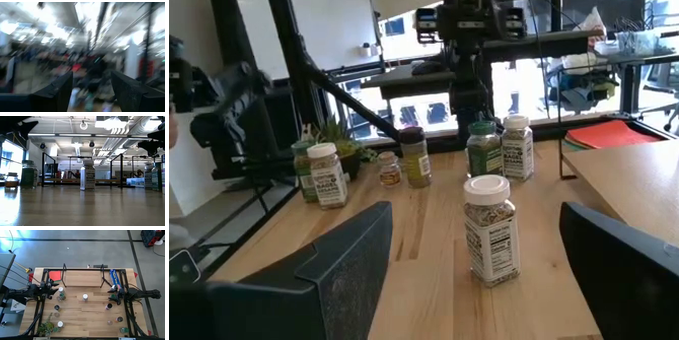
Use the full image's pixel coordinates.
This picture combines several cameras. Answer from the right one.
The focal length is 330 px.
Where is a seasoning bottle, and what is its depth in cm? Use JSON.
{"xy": [477, 269], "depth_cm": 34.7}
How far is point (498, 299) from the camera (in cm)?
32.2
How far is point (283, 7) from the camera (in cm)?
66.4
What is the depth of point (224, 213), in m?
2.482
